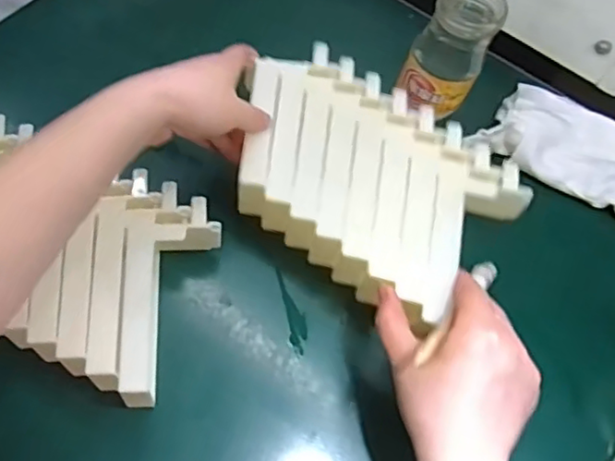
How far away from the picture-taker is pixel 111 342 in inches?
16.03

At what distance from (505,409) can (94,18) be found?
477 millimetres

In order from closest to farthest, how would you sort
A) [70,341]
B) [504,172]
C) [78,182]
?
[78,182], [70,341], [504,172]

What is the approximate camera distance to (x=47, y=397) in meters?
0.419

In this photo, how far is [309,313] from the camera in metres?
0.491

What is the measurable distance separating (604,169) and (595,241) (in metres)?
0.063

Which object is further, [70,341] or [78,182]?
[70,341]

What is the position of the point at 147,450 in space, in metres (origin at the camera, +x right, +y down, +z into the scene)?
(-0.114, 0.152, 0.430)

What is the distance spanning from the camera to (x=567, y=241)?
0.567 metres

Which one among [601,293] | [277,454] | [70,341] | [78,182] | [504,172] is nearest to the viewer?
[78,182]

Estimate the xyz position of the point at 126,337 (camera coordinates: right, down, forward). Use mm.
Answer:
(-125, 72, 411)

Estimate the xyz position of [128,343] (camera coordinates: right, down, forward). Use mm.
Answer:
(-122, 76, 410)

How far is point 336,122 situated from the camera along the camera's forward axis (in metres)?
0.490

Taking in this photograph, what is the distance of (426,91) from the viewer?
55.6 cm

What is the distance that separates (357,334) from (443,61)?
247 millimetres

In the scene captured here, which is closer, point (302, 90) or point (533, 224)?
point (302, 90)

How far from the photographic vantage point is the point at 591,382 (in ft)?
1.674

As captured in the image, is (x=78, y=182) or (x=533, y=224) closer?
(x=78, y=182)

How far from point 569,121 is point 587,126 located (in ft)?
0.083

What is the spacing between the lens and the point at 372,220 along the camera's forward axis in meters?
0.460

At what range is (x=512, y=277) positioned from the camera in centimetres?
55.5

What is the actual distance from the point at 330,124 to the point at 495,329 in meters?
0.195

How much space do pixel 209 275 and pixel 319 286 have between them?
0.287ft
